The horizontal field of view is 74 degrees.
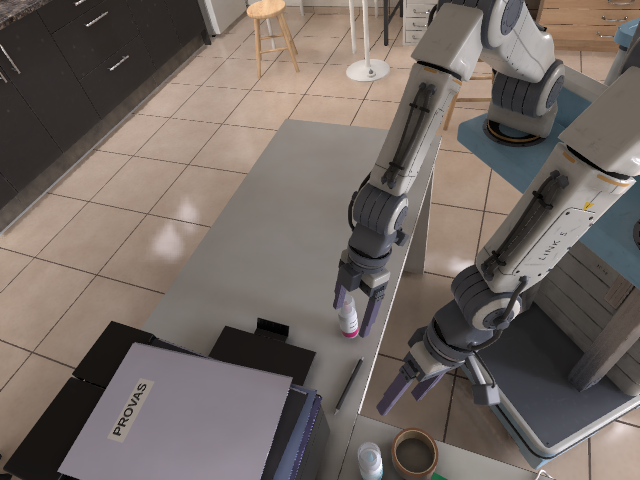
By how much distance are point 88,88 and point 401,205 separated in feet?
9.463

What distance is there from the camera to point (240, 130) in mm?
2884

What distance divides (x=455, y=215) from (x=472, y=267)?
67.24 inches

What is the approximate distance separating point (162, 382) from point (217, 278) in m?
0.413

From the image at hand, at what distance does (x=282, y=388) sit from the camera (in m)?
0.684

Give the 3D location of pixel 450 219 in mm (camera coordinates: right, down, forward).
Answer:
(656, -103, 2127)

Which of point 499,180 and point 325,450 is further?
point 499,180

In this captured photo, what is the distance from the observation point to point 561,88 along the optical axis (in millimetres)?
809

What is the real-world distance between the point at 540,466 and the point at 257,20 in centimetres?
309.7

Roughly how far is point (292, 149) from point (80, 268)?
4.885 ft

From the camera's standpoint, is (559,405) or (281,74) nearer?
(559,405)

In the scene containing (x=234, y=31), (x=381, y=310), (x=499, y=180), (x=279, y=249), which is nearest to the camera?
(x=381, y=310)

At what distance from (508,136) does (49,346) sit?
2063 mm

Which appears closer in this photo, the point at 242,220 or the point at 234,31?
the point at 242,220

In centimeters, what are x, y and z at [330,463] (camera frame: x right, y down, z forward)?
(2.0, 41.5, 78.6)

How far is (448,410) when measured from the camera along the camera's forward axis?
60.46 inches

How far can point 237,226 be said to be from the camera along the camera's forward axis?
1.222 meters

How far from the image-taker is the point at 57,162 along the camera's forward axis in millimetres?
2736

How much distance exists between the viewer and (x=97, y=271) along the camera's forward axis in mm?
2200

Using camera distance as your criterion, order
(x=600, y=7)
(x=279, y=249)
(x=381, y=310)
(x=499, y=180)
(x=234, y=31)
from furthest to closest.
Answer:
(x=234, y=31), (x=600, y=7), (x=499, y=180), (x=279, y=249), (x=381, y=310)

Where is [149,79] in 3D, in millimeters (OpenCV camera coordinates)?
(-1341, -1262, 3328)

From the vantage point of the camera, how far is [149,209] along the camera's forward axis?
8.098 ft

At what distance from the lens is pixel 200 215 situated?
237.9 centimetres
